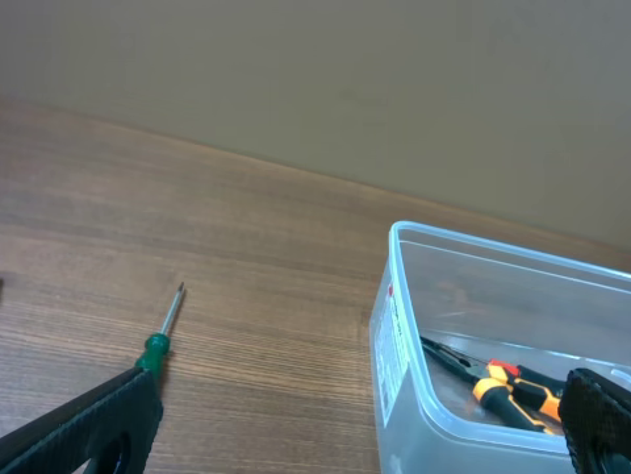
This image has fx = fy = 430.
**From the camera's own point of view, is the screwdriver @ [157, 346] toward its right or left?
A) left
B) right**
A) left

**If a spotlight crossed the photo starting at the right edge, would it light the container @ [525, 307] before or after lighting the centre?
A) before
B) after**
A) before

